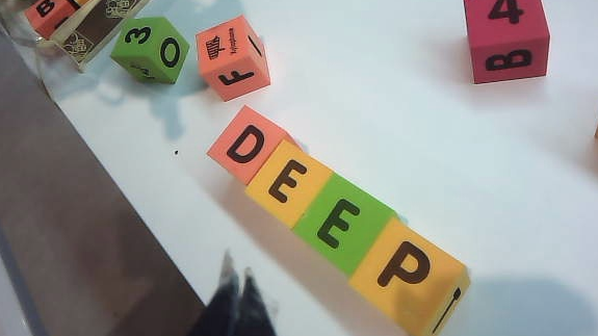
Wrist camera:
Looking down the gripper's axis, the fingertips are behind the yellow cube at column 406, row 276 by 12.3 cm.
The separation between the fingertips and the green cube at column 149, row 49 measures 40.3 cm.
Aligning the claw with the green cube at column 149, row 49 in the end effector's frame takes 13.2 cm left and 12.0 cm down.
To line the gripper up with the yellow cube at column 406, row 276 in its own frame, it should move 7.8 cm right and 15.2 cm down.
